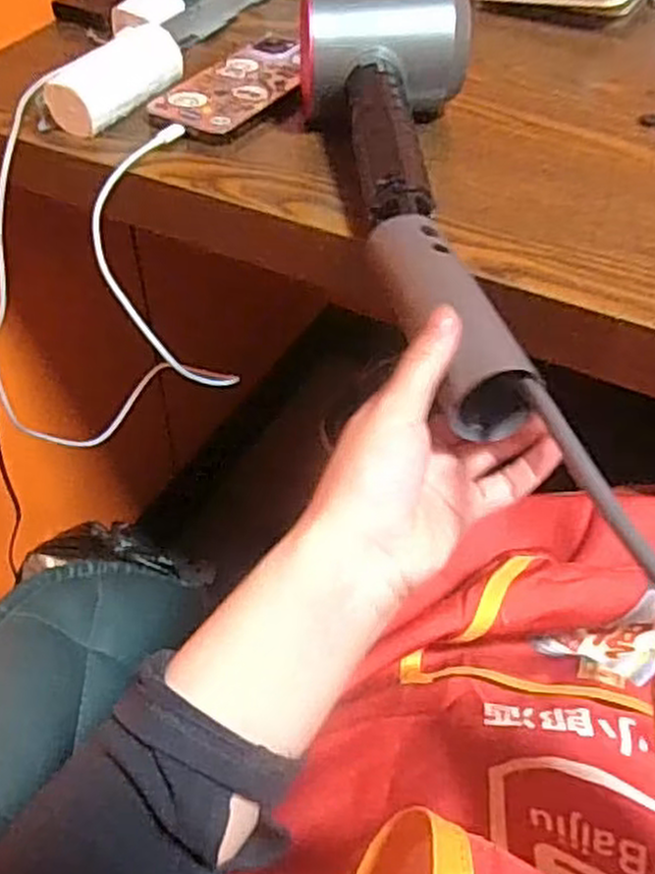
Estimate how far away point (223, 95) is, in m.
0.52
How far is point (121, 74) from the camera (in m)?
0.50
